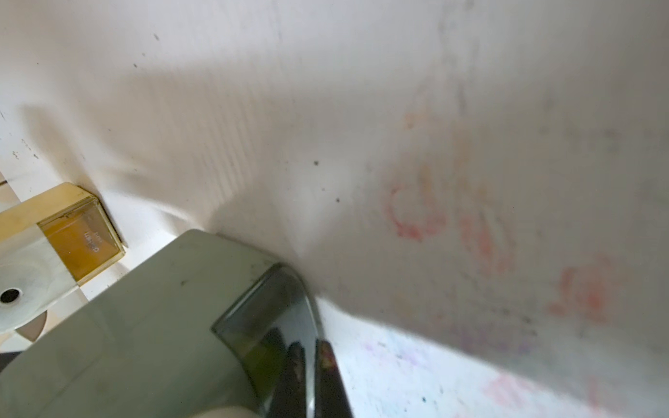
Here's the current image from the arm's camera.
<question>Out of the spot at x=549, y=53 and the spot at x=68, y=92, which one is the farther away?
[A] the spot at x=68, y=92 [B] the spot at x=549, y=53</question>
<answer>A</answer>
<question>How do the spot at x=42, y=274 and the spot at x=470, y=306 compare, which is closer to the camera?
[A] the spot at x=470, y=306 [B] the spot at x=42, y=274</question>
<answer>A</answer>
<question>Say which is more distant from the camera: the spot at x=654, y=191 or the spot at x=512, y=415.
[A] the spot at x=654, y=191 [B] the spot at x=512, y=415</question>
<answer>B</answer>
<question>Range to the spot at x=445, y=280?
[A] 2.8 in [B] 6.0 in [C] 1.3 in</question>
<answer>A</answer>
